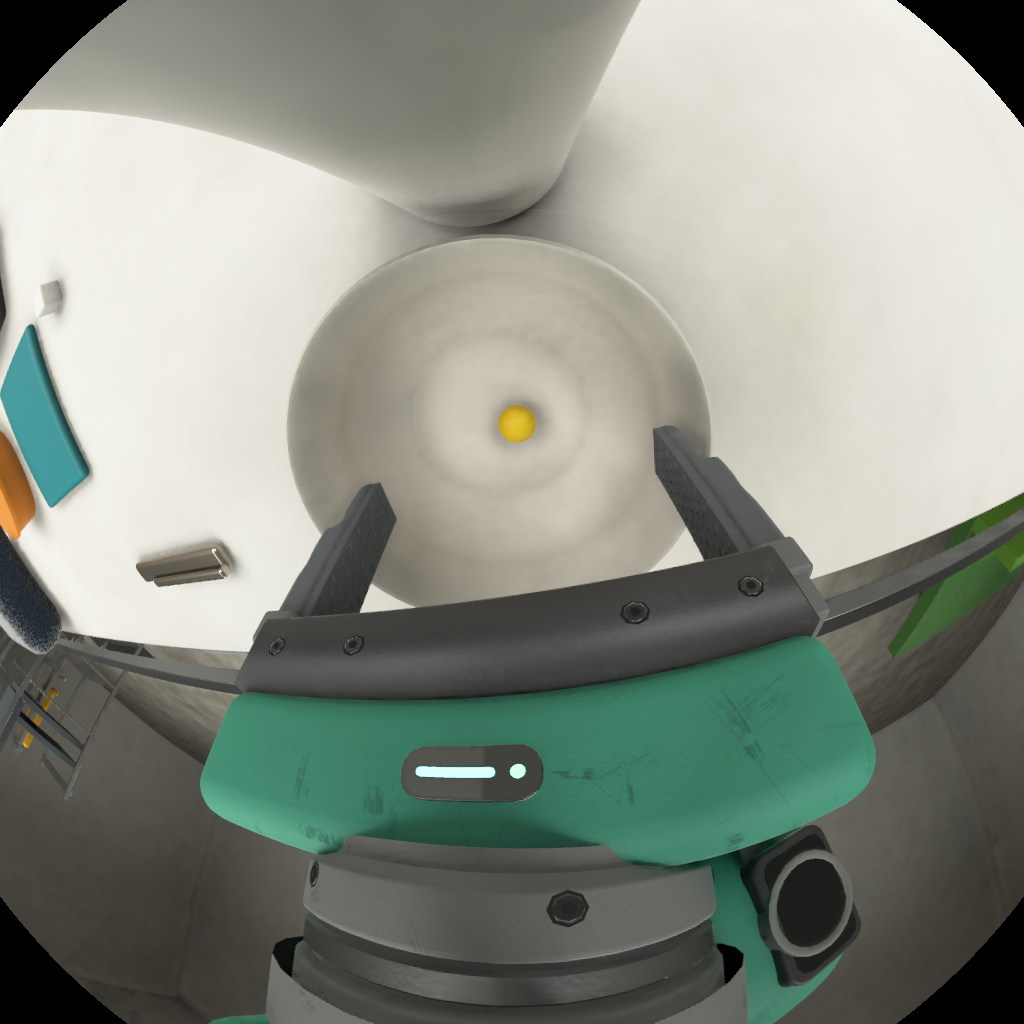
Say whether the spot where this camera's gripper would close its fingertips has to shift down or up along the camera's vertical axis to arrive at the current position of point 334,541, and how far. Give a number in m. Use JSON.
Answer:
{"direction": "down", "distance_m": 0.025}

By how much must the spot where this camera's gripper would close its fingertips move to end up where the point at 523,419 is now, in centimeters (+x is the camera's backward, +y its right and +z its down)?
(-3.2, 0.4, -3.0)

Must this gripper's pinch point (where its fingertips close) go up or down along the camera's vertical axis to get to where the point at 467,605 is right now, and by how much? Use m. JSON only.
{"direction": "down", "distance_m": 0.031}

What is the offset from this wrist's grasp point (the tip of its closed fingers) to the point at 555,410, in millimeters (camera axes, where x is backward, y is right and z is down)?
(-47, 21, -39)

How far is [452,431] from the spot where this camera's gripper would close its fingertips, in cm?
7.1

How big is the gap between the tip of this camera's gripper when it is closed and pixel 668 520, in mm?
77

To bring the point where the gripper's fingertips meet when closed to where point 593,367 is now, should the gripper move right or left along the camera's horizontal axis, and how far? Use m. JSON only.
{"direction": "right", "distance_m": 0.039}

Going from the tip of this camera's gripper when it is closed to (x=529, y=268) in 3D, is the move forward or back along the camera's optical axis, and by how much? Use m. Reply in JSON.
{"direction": "back", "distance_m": 0.026}

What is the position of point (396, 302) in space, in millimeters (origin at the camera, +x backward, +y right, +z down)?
(-138, -47, -86)

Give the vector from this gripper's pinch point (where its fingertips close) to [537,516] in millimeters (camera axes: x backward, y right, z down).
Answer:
(-76, 13, 17)

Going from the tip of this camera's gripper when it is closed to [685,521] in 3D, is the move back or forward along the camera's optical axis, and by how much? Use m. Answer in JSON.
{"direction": "back", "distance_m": 0.036}

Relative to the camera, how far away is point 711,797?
31 millimetres

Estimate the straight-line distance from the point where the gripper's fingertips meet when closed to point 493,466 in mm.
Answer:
69

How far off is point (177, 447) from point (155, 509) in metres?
0.09

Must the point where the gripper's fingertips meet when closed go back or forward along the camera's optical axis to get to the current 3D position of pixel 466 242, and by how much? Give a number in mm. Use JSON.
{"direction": "back", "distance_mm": 51}

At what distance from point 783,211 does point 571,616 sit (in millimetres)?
239

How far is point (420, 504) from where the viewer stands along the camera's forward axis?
0.722ft

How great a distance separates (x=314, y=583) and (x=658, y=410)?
0.16m

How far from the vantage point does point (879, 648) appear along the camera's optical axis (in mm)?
1852

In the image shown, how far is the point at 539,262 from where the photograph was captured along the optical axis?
11.7 cm
